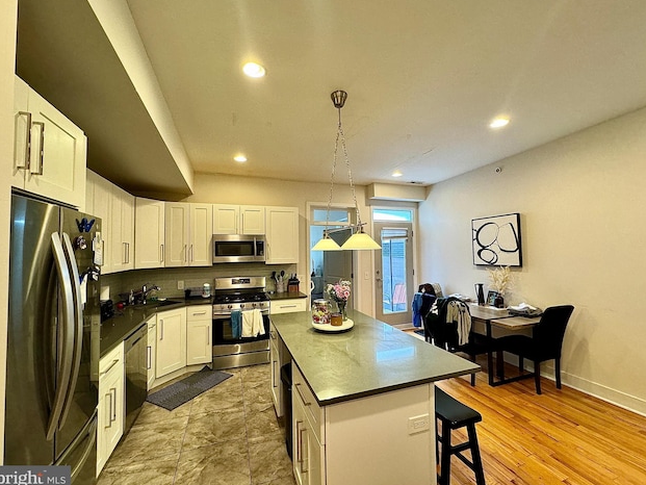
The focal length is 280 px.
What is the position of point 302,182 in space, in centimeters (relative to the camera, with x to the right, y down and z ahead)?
(-36, -103, 487)

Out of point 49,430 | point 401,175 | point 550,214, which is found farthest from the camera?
point 401,175

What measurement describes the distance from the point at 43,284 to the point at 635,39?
336cm

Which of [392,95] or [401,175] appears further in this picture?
[401,175]

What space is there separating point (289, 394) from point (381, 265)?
11.8 feet

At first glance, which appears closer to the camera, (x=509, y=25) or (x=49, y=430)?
(x=49, y=430)

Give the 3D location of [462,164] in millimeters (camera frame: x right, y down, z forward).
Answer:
(2086, -1158, 4221)

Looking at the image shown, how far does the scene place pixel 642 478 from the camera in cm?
188

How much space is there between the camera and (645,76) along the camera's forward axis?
214cm

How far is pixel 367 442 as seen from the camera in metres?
1.38

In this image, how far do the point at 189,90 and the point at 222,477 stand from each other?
9.29ft

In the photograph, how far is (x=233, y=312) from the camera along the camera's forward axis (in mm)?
3657

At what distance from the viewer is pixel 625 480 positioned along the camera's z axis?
1872 mm

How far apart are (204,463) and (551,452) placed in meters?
2.60

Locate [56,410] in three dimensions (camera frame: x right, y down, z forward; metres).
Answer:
(-0.99, 0.62, 1.04)

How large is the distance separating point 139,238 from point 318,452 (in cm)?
320

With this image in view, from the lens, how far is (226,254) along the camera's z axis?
4026 mm

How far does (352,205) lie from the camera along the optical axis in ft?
17.1

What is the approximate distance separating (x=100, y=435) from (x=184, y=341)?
66.8 inches

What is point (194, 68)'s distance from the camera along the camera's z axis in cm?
194

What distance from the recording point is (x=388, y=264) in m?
5.55

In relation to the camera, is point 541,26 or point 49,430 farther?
point 541,26

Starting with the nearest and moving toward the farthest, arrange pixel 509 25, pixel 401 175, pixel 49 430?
pixel 49 430, pixel 509 25, pixel 401 175
